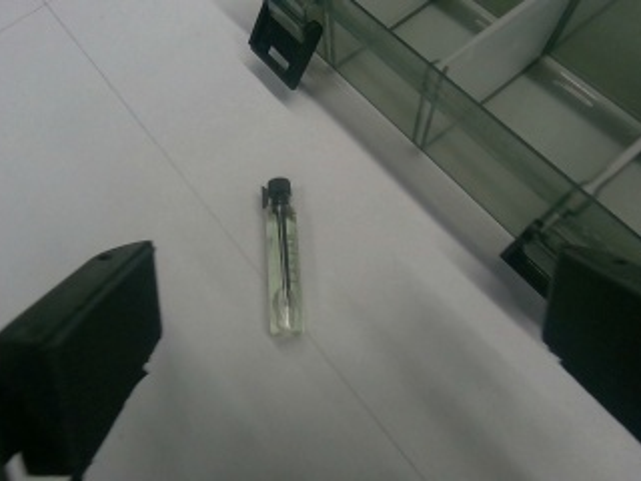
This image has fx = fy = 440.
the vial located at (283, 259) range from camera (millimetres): 139
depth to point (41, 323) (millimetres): 61
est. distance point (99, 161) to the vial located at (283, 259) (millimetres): 84
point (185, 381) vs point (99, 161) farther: point (99, 161)
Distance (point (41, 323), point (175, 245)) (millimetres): 89
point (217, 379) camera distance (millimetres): 133
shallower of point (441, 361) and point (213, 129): point (441, 361)
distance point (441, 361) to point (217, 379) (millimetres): 68
